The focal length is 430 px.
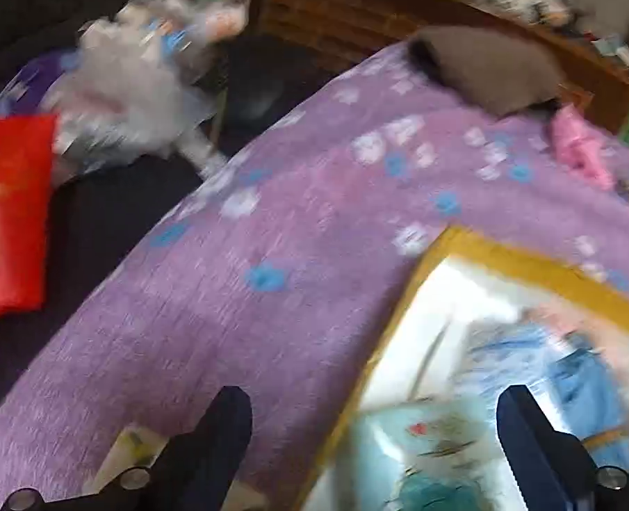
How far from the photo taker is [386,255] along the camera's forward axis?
0.769ft

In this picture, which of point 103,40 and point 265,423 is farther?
point 103,40

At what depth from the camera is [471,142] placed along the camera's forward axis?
37.4 cm

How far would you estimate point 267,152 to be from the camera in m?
0.271

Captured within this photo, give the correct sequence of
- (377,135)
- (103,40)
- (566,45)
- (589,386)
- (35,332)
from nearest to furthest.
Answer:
1. (589,386)
2. (377,135)
3. (35,332)
4. (103,40)
5. (566,45)

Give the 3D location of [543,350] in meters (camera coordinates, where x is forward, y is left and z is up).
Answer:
(0.165, -0.100, -0.041)

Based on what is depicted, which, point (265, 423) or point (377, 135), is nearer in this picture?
point (265, 423)

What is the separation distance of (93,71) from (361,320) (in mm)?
724

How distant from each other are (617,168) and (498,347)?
0.443 metres

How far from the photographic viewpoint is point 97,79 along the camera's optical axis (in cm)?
66.2

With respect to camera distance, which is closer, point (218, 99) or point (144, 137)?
point (144, 137)

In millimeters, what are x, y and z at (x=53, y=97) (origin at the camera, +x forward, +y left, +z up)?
(638, 483, 288)

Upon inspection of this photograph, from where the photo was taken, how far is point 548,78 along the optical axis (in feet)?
1.547

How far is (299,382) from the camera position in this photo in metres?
0.167

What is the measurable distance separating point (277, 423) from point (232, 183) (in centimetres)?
13.8

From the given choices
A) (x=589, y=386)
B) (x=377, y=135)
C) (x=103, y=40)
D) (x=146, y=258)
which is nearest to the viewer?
(x=589, y=386)

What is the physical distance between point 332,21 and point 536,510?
120.1cm

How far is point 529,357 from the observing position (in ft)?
0.536

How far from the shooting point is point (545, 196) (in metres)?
0.341

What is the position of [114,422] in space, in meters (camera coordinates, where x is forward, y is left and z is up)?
(0.136, 0.075, -0.058)

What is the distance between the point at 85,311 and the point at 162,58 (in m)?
0.816

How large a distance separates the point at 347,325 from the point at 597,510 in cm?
14.3

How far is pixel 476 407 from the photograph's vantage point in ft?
0.457
